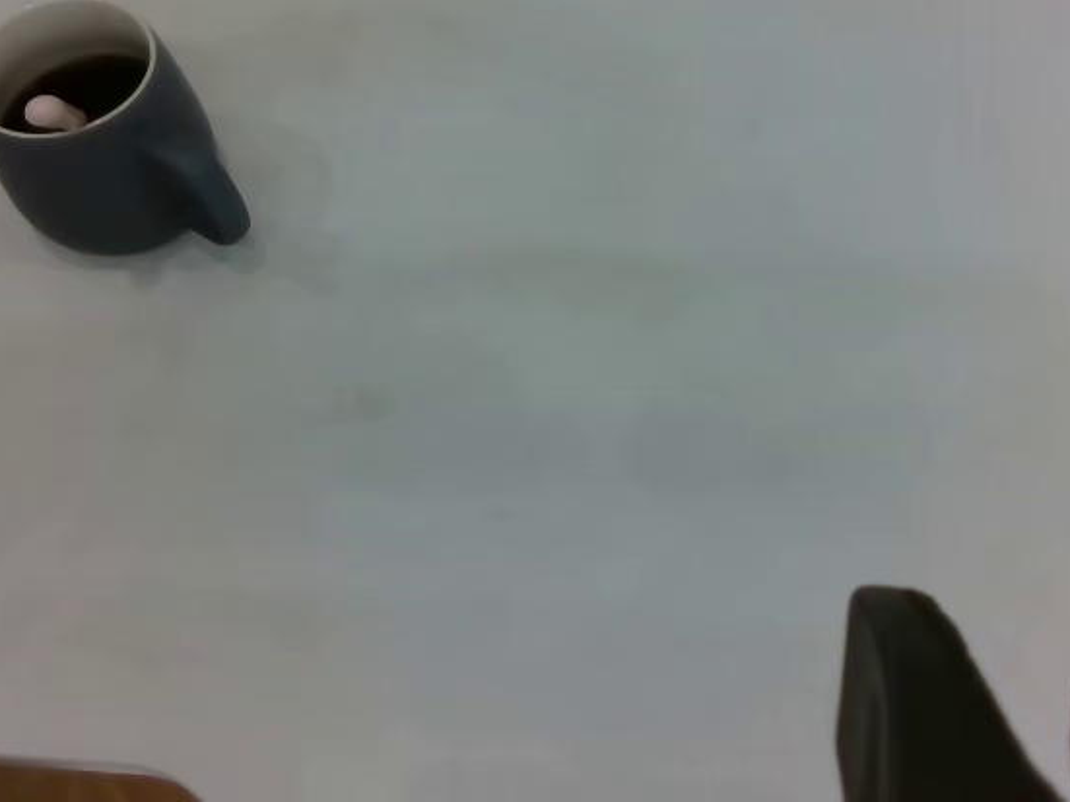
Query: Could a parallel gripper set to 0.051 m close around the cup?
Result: no
